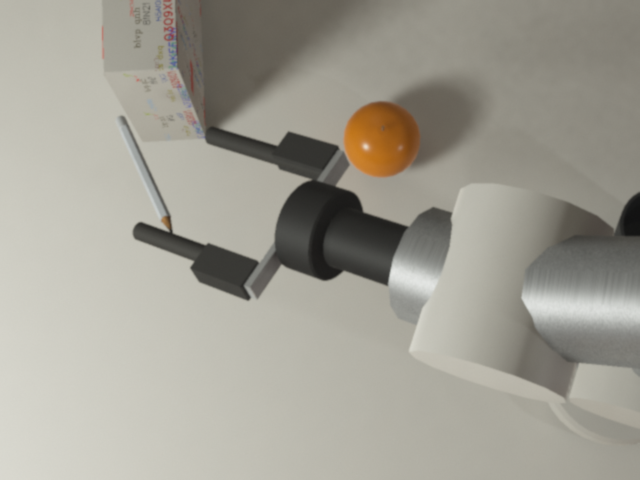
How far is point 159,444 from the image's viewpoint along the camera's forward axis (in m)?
1.204

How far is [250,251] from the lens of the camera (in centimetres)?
123.7

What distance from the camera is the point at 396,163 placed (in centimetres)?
119.8

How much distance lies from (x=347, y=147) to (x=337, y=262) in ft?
1.008

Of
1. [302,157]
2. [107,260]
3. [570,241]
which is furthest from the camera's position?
[107,260]

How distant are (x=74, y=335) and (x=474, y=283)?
0.522 meters

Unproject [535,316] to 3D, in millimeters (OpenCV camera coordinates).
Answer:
(131, 47, 806)

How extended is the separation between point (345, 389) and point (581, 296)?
1.505ft

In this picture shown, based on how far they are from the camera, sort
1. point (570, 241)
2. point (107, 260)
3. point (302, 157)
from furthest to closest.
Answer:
point (107, 260), point (302, 157), point (570, 241)

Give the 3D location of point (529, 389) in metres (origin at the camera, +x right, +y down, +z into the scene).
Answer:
(0.133, 0.095, 0.842)

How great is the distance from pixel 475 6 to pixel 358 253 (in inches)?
18.13

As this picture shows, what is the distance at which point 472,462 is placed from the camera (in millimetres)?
1195

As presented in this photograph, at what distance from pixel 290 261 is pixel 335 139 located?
1.131 feet

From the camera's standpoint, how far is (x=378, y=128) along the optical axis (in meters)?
1.190

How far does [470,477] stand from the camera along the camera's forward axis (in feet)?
3.914

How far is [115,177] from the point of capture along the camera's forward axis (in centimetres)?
125.3

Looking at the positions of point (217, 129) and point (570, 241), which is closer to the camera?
point (570, 241)

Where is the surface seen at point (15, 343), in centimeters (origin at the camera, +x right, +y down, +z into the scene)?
(-28.2, 9.6, 122.5)

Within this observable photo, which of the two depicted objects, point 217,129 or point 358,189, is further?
point 358,189

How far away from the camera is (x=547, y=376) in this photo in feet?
2.658

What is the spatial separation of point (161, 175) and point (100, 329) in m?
0.156

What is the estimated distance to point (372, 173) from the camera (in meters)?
1.209
